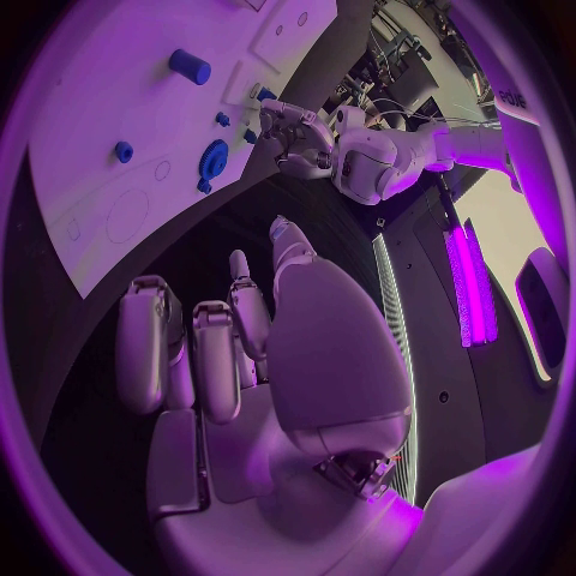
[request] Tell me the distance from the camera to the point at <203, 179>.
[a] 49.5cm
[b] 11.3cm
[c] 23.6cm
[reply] [c] 23.6cm
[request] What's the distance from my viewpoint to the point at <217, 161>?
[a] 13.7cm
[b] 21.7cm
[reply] [b] 21.7cm
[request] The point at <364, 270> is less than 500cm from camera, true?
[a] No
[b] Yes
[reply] [b] Yes
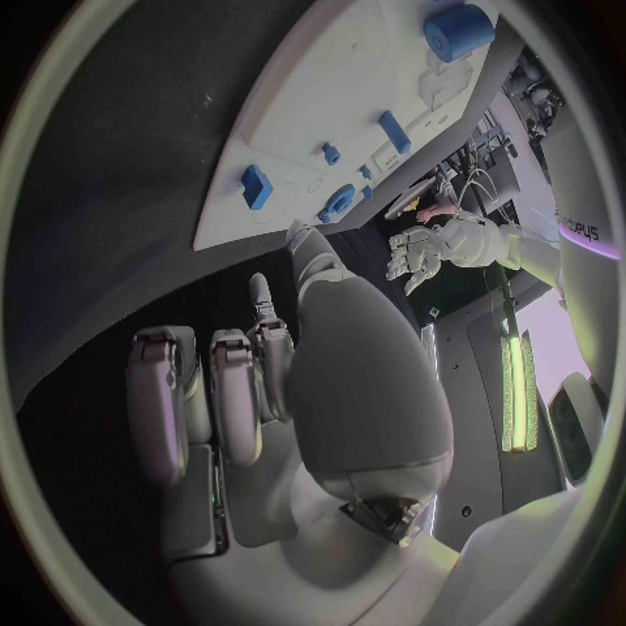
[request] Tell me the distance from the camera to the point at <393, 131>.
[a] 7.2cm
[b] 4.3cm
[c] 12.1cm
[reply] [c] 12.1cm
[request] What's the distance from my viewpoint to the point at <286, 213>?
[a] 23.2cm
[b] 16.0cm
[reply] [a] 23.2cm
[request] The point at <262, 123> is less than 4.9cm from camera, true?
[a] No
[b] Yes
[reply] [a] No
